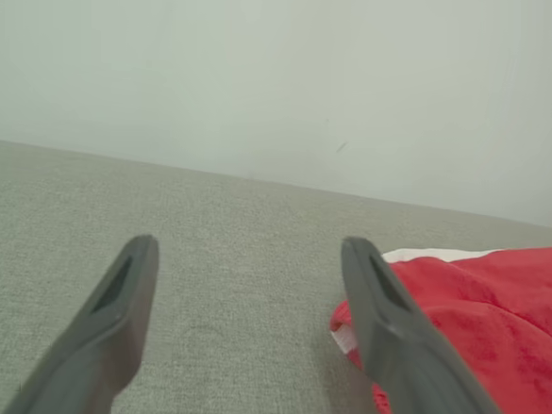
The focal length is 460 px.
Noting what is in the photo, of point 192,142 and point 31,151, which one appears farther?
point 192,142

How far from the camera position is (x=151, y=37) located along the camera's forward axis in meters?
0.548

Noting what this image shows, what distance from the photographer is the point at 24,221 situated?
30.2cm

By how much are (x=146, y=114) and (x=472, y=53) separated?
0.439 metres

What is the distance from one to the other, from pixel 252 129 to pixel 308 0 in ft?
0.572

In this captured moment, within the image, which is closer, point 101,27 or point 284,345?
point 284,345

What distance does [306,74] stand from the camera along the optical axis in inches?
23.81

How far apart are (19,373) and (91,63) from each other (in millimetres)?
441

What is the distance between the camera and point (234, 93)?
59.8 centimetres

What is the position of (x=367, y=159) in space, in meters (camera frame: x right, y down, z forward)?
(0.130, -0.068, 0.678)

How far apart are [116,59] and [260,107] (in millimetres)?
193

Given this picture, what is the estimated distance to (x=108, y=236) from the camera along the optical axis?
30.9 cm

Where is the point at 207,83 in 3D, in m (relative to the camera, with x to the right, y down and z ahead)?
(-0.089, -0.159, 0.585)

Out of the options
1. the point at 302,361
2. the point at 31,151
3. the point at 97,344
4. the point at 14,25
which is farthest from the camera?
the point at 14,25

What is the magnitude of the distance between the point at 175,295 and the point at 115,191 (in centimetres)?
13.6

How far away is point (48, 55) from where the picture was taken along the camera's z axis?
53.4 cm

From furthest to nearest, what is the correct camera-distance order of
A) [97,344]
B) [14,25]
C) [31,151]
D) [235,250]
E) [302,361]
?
[14,25] → [31,151] → [235,250] → [302,361] → [97,344]

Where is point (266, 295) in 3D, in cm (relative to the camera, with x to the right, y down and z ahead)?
(-0.6, 5.6, 29.1)

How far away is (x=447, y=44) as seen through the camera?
623 mm

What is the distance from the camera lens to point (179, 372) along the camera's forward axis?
0.227m

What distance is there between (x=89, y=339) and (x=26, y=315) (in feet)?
0.626

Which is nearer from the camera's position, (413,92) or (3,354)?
(3,354)

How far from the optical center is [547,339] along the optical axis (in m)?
0.277
